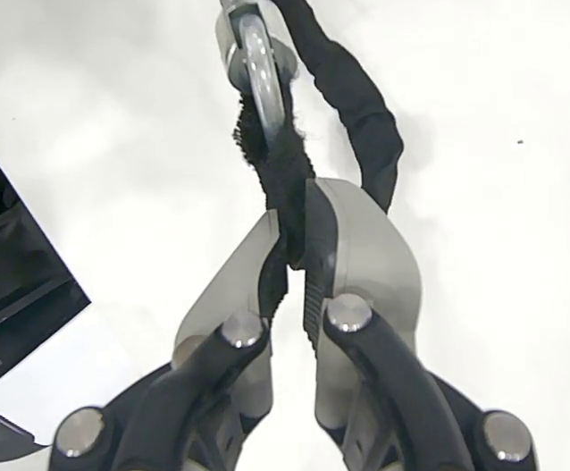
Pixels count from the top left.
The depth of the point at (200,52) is 31.8 cm.
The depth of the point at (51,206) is 36.2 cm.
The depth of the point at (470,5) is 27.5 cm.
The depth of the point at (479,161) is 29.2 cm.
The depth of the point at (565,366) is 30.2 cm.
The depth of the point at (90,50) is 33.4 cm.
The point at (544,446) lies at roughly 31.4 cm from the camera.
